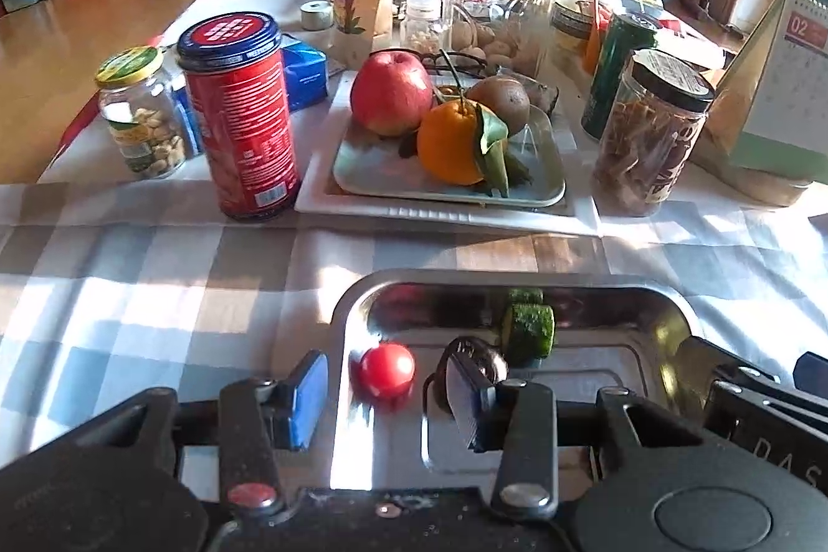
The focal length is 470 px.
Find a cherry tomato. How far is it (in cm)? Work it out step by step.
Pixel: (387, 369)
Edges: (386, 342), (386, 398)
Size in the image = 398 - 342 = 56 px
Actual size ~ 3.3 cm
Distance = focal length * actual size / size in the image = 470 * 3.3 / 56 = 27.7 cm
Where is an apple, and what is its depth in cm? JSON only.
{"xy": [392, 92], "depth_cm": 36.6}
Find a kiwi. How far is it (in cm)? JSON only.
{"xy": [501, 95], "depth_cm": 37.1}
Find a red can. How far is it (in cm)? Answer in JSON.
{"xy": [245, 114], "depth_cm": 29.5}
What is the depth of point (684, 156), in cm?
33.3
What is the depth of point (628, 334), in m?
0.300
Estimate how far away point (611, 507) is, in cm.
5.3
